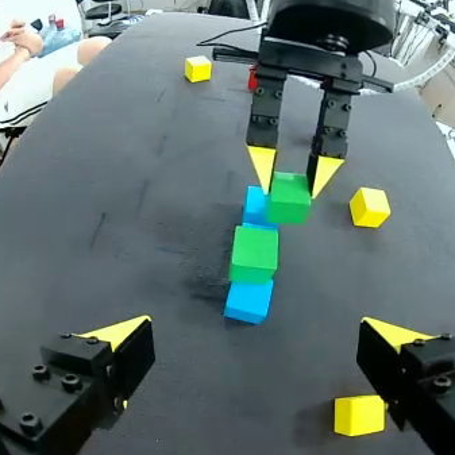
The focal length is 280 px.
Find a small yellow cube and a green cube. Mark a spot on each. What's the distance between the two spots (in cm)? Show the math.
Small yellow cube: pixel (197, 66), depth ≈ 36.9 cm
Green cube: pixel (255, 245), depth ≈ 19.4 cm
Difference in the image plane ≈ 25.5 cm
Depth difference = 36.9 - 19.4 = 17.5 cm
Total distance = √(difference in the image plane² + depth difference²) = √(25.5² + 17.5²) = 30.9 cm
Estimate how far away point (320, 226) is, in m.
0.285
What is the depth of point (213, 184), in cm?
29.0
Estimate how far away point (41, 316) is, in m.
0.183
